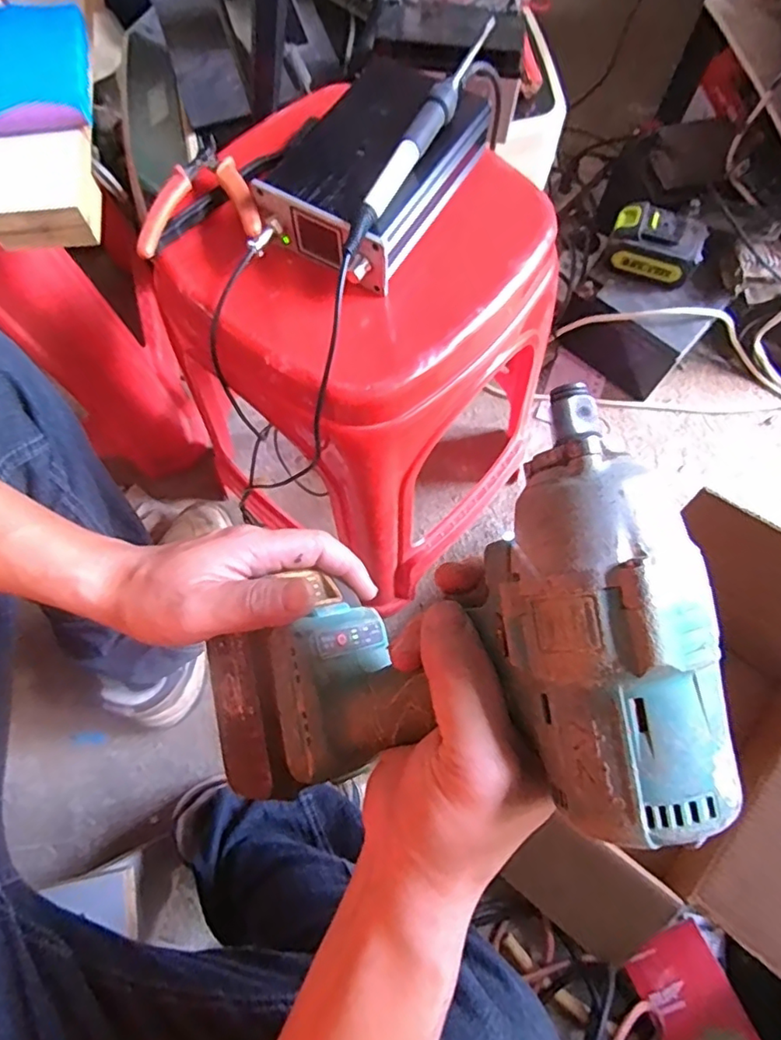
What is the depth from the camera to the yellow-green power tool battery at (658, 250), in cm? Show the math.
Opposite edges: (611, 231), (702, 259)
Physical span across the view ~ 12.9 cm
Apparent span = sqrt((702 - 611)**2 + (259 - 231)**2) = 95 px
Focal length ~ 570 px
Distance = focal length * physical span / apparent span = 570 * 12.9 / 95 = 77.4 cm
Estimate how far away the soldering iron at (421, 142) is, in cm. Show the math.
Opposite edges: (494, 19), (343, 264)
Physical span across the view ~ 19.5 cm
Apparent span = sqrt((494 - 343)**2 + (264 - 19)**2) = 288 px
Distance = focal length * physical span / apparent span = 570 * 19.5 / 288 = 38.6 cm
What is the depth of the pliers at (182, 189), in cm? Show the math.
Opposite edges: (136, 245), (261, 219)
Physical span across the view ~ 9.2 cm
Apparent span = sqrt((261 - 136)**2 + (245 - 219)**2) = 128 px
Distance = focal length * physical span / apparent span = 570 * 9.2 / 128 = 41.0 cm
